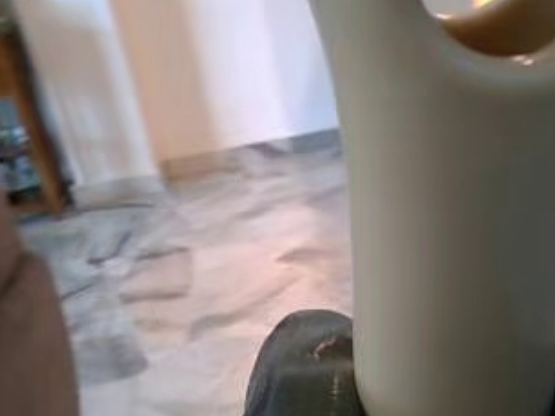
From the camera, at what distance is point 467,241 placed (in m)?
0.06

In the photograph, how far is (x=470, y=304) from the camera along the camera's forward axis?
0.194 feet

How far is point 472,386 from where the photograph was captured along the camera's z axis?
0.06 m

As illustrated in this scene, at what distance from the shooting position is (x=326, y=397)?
0.07 metres

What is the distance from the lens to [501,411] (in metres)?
0.06

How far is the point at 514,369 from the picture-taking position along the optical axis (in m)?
0.06

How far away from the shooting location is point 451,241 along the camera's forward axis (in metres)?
0.06
